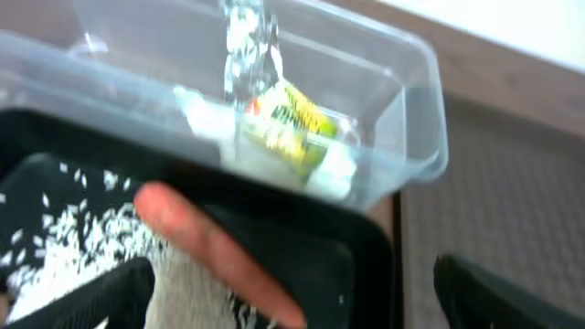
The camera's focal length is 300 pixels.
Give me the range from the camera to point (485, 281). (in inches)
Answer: 2.9
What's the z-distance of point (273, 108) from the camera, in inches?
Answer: 9.0
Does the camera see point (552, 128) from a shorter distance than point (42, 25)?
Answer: no
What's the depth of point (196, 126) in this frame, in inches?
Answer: 6.9
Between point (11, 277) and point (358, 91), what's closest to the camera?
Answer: point (11, 277)
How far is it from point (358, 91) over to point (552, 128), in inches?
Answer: 11.8
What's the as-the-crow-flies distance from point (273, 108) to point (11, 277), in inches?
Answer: 7.6
